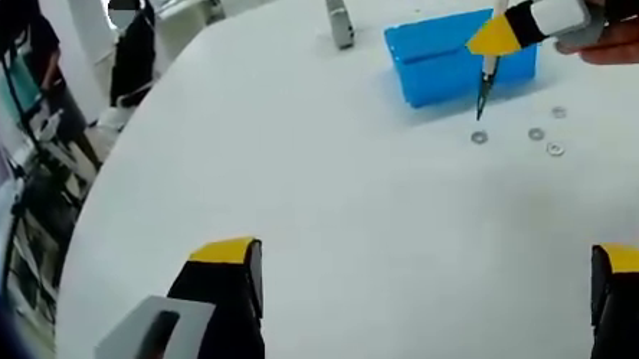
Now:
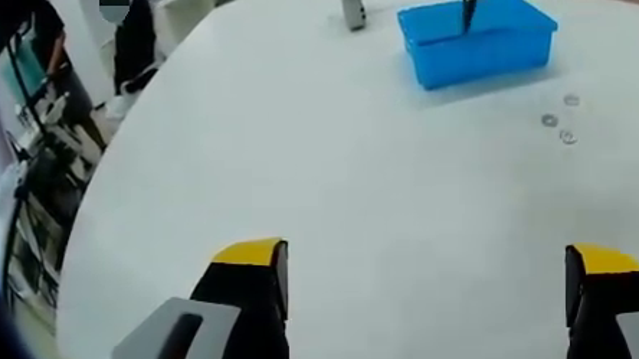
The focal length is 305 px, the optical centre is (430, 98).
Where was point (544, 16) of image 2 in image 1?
hidden
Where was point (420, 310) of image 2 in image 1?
[412, 324]
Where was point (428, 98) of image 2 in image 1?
[415, 115]
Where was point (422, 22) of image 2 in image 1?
[409, 39]
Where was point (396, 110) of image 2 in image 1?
[384, 128]
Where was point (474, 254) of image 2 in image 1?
[463, 268]
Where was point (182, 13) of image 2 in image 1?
[173, 31]
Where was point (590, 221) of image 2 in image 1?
[579, 232]
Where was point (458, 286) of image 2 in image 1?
[448, 299]
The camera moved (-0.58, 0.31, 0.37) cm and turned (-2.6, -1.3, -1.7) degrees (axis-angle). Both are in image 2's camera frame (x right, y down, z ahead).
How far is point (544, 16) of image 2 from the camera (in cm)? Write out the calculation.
Match in image 1: hidden, so can't triangulate
Depth by eye ≈ 33.9 cm
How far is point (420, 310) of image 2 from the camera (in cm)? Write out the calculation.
Match in image 1: (412, 324)
Lens distortion: too large to triangulate
Depth by eye ≈ 15.4 cm
